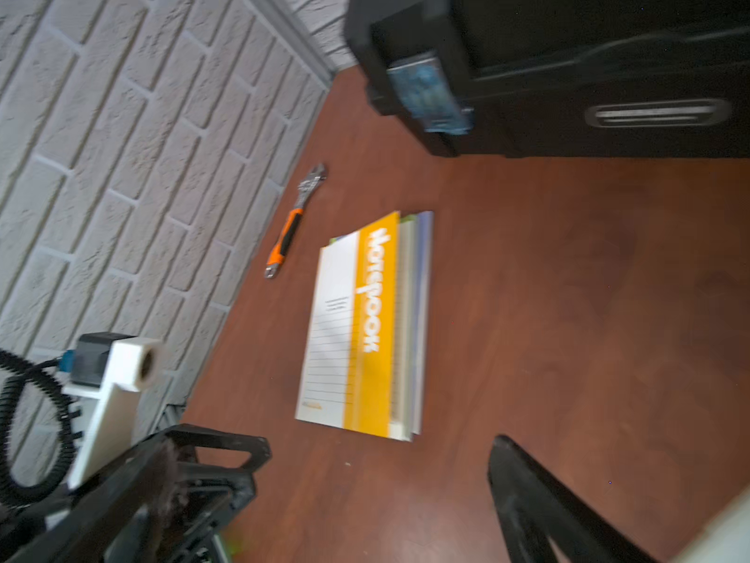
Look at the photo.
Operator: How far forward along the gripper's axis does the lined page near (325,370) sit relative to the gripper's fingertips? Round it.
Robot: Around 22 centimetres forward.
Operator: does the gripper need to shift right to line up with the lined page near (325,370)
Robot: Nope.
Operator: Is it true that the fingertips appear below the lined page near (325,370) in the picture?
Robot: Yep.
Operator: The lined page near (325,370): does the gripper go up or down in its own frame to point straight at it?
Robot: Go down.
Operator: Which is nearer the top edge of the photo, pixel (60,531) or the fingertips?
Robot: The fingertips are nearer the top of the photo than pixel (60,531).
